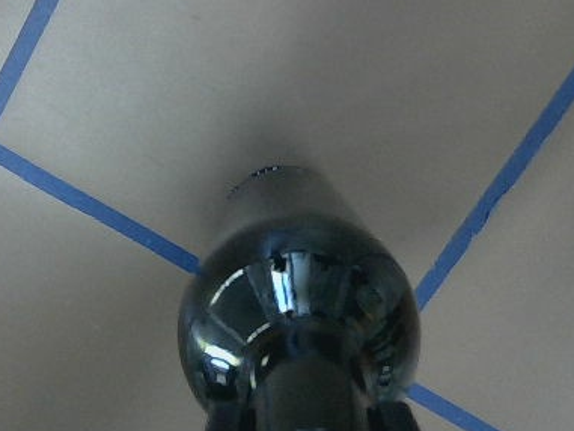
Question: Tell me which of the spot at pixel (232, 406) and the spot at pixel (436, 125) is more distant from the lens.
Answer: the spot at pixel (436, 125)

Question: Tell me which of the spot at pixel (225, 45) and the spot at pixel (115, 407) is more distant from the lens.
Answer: the spot at pixel (115, 407)

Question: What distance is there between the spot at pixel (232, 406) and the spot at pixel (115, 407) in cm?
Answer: approximately 26.3 cm

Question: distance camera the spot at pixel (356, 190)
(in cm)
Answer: approximately 36.0 cm

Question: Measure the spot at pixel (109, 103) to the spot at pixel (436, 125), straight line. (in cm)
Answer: approximately 16.5 cm

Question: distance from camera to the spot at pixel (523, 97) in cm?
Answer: approximately 34.7 cm

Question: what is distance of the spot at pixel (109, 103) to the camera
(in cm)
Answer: approximately 34.9 cm

